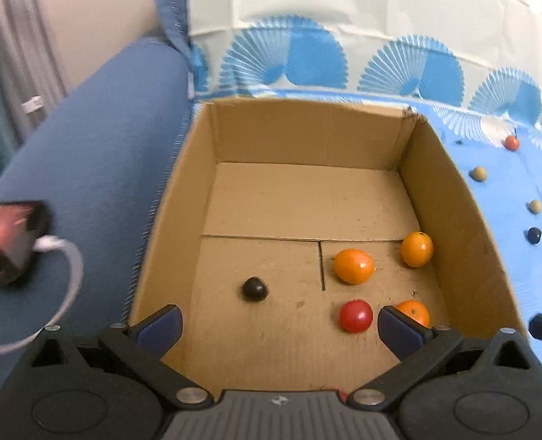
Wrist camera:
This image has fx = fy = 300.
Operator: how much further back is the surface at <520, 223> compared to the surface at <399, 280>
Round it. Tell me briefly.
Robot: Just about 0.08 m.
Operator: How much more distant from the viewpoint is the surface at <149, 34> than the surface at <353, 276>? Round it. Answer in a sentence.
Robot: My estimate is 0.29 m.
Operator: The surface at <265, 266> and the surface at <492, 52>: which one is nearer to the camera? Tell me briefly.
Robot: Going with the surface at <265, 266>.
